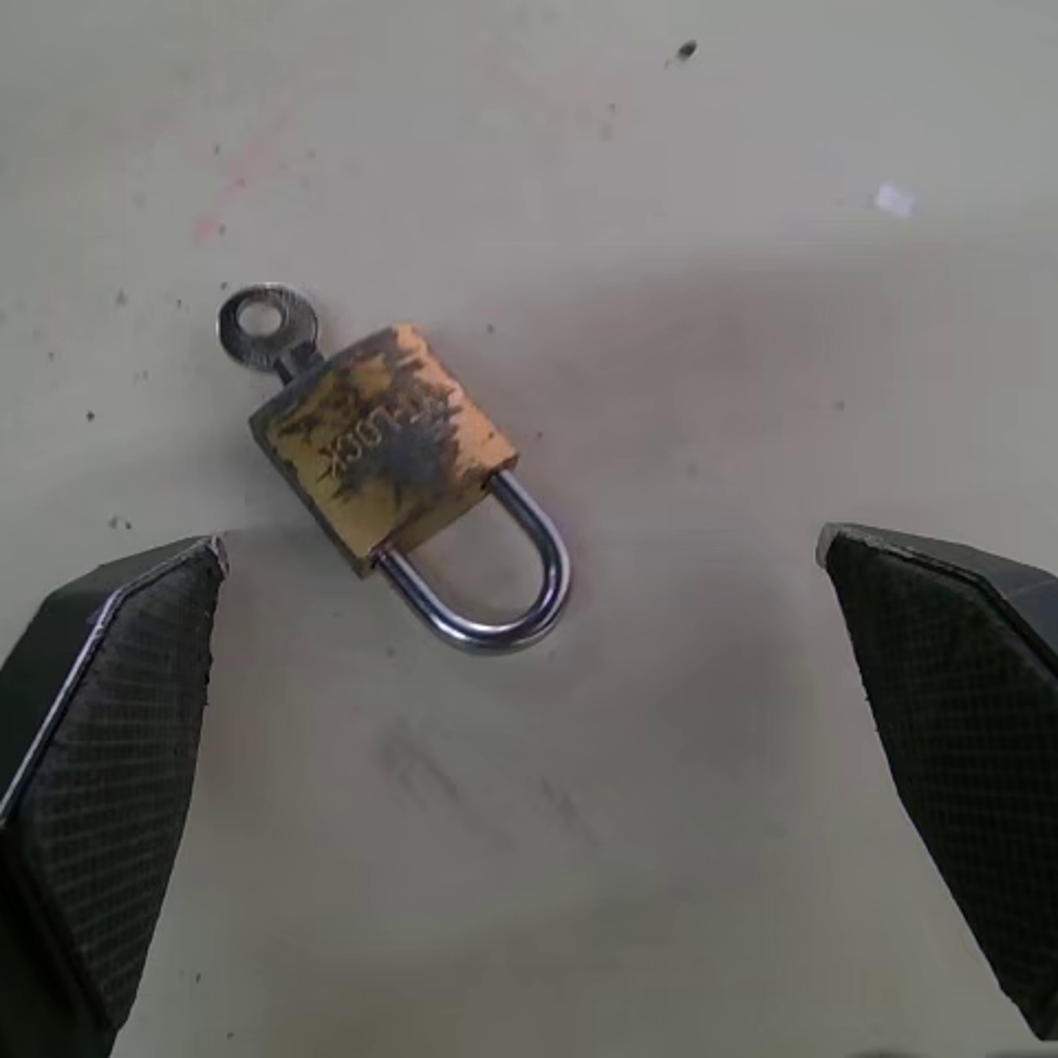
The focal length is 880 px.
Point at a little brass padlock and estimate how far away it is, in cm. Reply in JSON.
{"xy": [371, 430], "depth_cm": 10.0}
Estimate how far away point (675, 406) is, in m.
0.116
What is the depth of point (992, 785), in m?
0.072
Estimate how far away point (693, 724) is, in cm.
10.3
